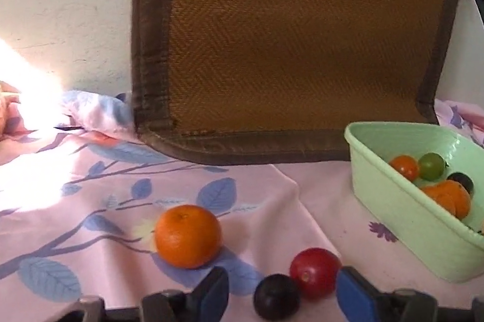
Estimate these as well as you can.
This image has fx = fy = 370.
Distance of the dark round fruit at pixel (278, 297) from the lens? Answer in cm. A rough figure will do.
~18 centimeters
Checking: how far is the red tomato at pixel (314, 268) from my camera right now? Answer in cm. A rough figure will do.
~20 centimeters
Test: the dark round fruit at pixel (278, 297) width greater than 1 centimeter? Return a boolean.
true
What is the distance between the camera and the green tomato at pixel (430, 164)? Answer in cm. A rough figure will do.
~36 centimeters
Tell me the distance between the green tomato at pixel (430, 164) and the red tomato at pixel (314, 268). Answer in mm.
~215 millimeters
